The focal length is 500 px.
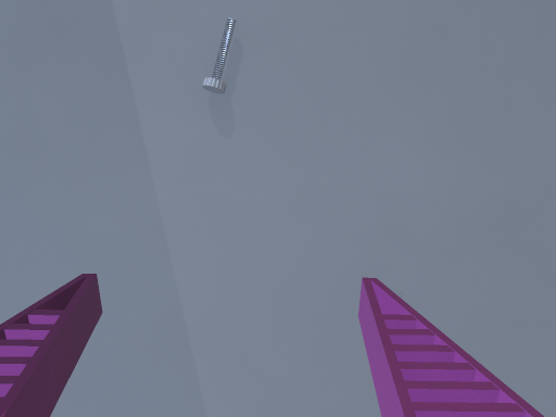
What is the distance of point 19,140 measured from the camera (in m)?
0.158

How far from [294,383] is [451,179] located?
8.0cm

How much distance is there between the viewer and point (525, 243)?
0.155m

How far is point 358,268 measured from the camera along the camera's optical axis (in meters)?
0.155

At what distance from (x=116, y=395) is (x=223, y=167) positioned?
0.253 ft

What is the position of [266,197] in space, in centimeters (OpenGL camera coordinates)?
(-0.4, 0.4, -15.6)

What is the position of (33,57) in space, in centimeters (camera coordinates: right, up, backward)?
(-7.8, 4.8, -15.9)

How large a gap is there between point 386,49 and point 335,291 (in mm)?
78

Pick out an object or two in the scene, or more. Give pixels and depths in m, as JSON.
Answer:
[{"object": "bolt", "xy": [223, 52], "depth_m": 0.154}]

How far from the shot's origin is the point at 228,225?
156mm

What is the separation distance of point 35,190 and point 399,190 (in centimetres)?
11.4

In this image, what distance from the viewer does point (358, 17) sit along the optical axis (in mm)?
160

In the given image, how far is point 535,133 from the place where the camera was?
0.515 ft

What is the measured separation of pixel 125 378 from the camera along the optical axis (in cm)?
15.3

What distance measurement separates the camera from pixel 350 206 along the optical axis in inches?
6.13
